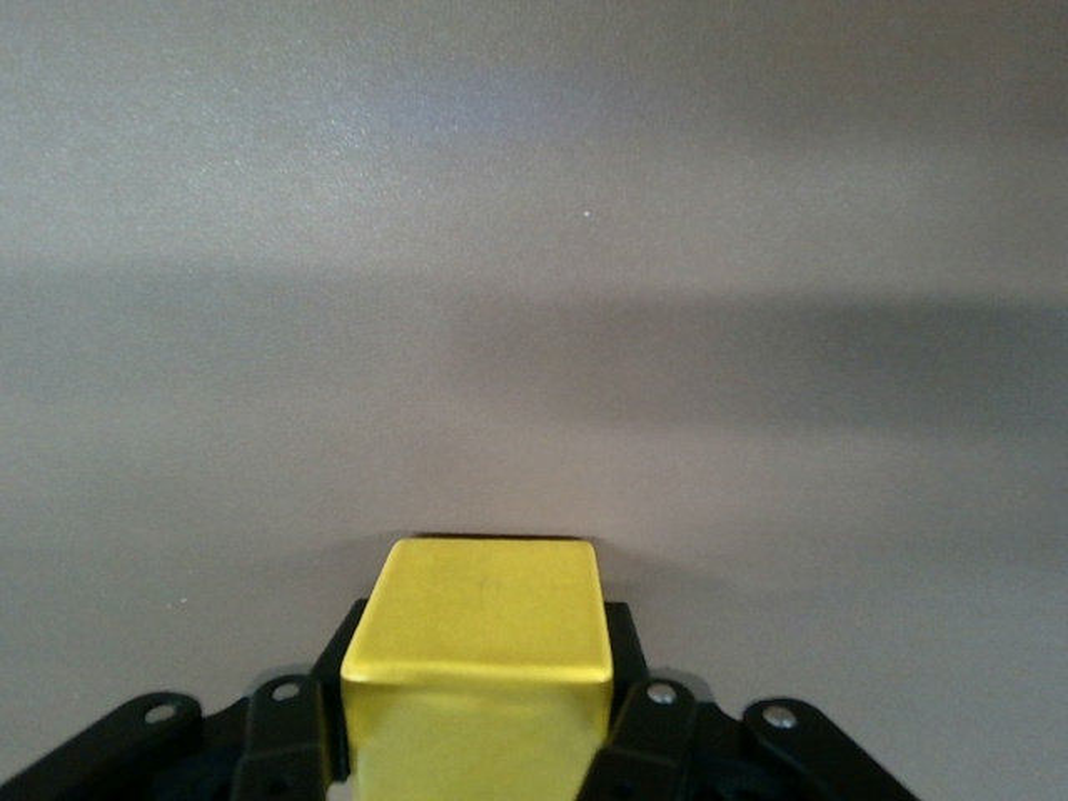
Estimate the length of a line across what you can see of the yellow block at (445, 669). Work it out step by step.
Real size ≈ 4.8 cm
Opposite edges: (342, 669), (611, 669)
Size in the image = 611 − 342 = 269 px
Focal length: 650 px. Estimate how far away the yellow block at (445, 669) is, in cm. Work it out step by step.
Distance from the camera = focal length × real size / size in the image = 650 × 4.8 / 269 = 11.6 cm
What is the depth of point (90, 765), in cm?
9.6
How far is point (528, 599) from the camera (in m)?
0.13
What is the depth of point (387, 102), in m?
0.14
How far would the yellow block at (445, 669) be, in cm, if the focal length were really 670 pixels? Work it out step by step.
Distance from the camera = focal length × real size / size in the image = 670 × 4.8 / 269 = 12.0 cm
